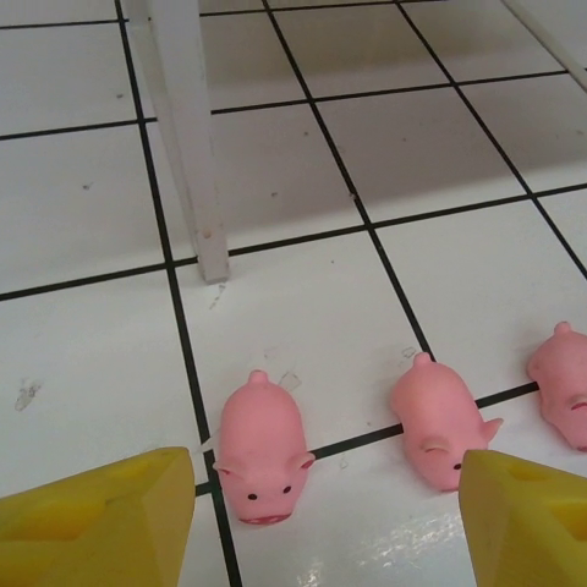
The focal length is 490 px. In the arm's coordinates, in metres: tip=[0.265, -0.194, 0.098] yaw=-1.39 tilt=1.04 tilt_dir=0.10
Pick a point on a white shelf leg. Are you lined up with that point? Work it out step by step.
White shelf leg: at (187, 133)
Going straight down, the gripper lands at: (290, 532)
Gap right in the image: about -0.042 m
Gap up in the image: about 0.100 m
Image right, in the arm's axes = (cos(yaw), sin(yaw)) = (cos(-1.39), sin(-1.39)) = (0.180, -0.984)
Image up, in the arm's axes = (-sin(yaw), cos(yaw)) = (0.984, 0.180)
Move = gap right * image right + gap up * image up = -0.042 * (0.180, -0.984) + 0.100 * (0.984, 0.180) = (0.091, 0.059) m
Goal = tip + move = (0.265, -0.194) + (0.091, 0.059) = (0.356, -0.135) m
Length of the move = sqrt(0.091^2 + 0.059^2) = 0.108 m
Lined up (within 0.02 m)? 0.108 >= 0.02, so no
